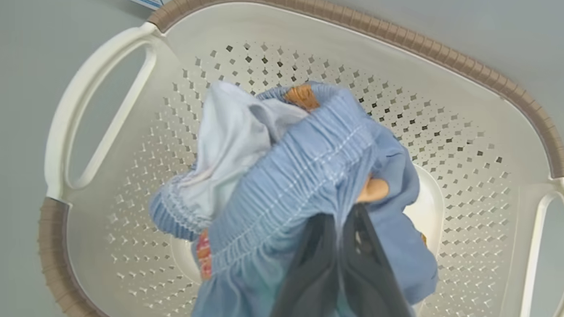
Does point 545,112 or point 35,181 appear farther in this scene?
point 35,181

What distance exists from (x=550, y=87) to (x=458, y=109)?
2.44 inches

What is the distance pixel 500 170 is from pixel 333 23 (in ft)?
0.53

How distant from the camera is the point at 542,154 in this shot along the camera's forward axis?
214 mm

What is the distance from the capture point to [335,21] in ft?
0.76

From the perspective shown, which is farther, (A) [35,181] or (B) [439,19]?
(A) [35,181]

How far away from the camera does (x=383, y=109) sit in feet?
0.95

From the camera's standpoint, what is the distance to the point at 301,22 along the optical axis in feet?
0.78

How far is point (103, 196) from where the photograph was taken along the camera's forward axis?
0.24 meters

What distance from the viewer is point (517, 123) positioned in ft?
0.74

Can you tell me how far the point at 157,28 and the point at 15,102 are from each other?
22.2cm

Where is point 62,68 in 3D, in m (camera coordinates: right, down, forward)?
(-0.214, -0.089, 0.371)

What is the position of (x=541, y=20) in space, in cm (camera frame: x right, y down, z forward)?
(14.0, -7.5, 17.1)

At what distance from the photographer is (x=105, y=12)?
1.258ft

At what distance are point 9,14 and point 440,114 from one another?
426 mm

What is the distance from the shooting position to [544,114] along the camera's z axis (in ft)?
0.72

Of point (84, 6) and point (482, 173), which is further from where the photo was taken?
point (84, 6)

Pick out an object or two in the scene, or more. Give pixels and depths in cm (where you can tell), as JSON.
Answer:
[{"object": "clothes", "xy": [299, 165]}, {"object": "basket", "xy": [377, 28], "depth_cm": 22.6}]
